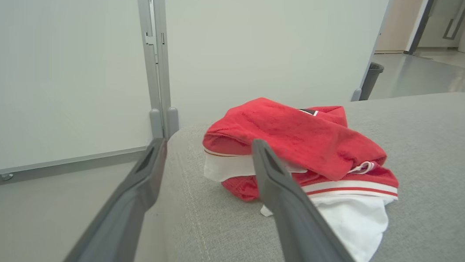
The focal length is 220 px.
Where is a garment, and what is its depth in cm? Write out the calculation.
Location: (332, 159)
Edges: (225, 115), (384, 205)
Apparent span = sqrt((384 - 225)^2 + (205 - 115)^2) = 183 px
True span ≈ 19.5 cm
Distance from the camera = focal length * true span / apparent span = 220 * 19.5 / 183 = 23.4 cm
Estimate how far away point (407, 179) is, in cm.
29.7
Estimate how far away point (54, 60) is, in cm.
64.5
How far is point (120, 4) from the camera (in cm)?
63.4
